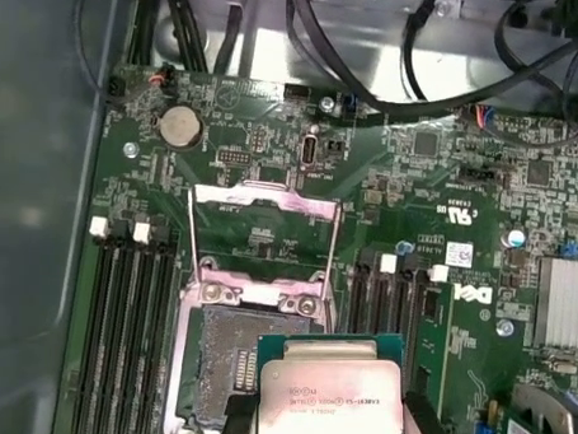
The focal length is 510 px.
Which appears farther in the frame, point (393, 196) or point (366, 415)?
point (393, 196)

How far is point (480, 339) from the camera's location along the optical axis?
0.244 meters

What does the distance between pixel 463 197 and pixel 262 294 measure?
110mm

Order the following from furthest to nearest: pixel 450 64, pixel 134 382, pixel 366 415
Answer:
pixel 450 64 > pixel 134 382 > pixel 366 415

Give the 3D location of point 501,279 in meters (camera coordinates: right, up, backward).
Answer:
(0.105, -0.031, -0.246)

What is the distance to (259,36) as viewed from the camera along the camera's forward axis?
0.273 m

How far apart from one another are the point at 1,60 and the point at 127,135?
0.085 m

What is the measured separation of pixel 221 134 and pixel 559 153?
171mm

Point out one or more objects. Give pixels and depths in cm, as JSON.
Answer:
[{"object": "cpu cover", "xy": [266, 199], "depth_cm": 25.1}]

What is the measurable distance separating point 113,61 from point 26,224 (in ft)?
0.333

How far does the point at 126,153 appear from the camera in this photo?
0.828ft

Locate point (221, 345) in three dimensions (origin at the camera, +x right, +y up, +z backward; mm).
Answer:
(-32, -61, -243)

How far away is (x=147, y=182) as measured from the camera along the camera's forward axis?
0.253m

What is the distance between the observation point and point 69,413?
9.60 inches

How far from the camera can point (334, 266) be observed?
0.248m

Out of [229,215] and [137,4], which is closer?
[229,215]

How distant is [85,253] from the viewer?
24.9 centimetres

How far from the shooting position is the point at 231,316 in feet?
0.797
